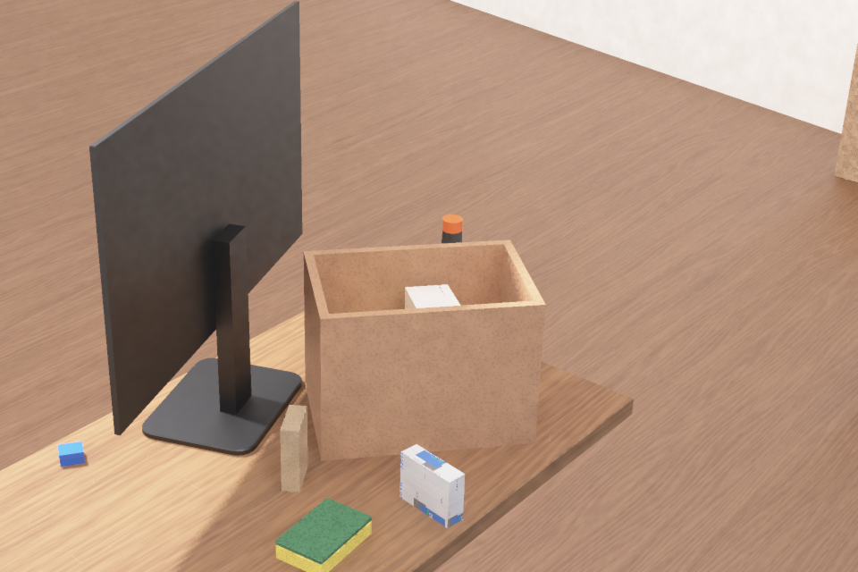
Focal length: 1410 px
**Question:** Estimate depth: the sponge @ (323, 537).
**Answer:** approx. 1.72 meters

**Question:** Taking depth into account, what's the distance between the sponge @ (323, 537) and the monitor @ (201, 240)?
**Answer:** approx. 0.42 meters

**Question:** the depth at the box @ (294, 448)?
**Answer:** approx. 1.81 meters

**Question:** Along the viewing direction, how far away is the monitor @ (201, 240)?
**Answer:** approx. 1.84 meters

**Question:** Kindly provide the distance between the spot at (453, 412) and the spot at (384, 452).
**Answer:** approx. 0.11 meters

